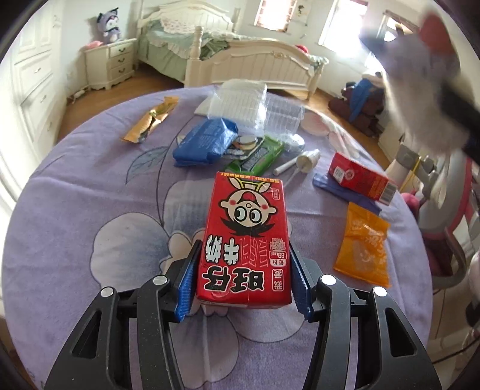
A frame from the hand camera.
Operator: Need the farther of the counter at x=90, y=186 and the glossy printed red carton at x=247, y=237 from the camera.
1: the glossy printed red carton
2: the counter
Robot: 2
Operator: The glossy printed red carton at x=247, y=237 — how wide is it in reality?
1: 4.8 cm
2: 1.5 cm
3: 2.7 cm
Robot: 1
